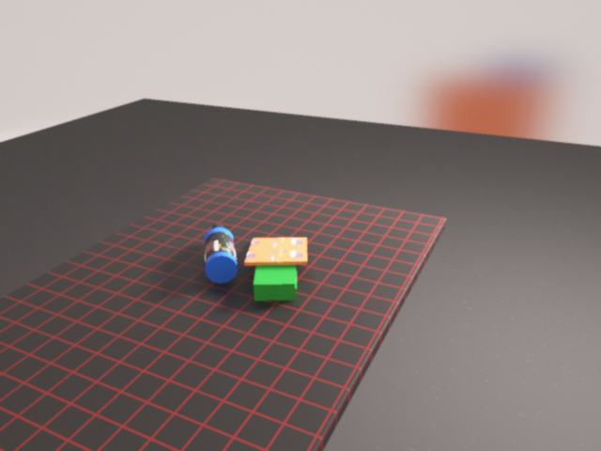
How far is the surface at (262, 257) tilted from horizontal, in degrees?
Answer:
11°
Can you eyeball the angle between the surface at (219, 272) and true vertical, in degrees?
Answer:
0°
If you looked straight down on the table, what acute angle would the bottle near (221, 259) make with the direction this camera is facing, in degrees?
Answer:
10°
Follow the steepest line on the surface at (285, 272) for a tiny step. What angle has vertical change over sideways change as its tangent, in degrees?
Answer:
0°
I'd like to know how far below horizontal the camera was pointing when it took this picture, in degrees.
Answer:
26°
